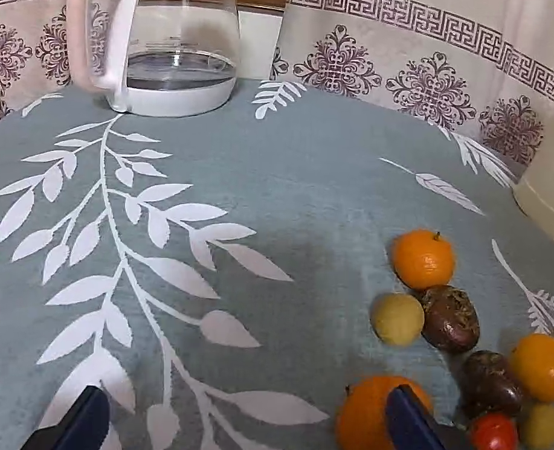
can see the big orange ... Yes
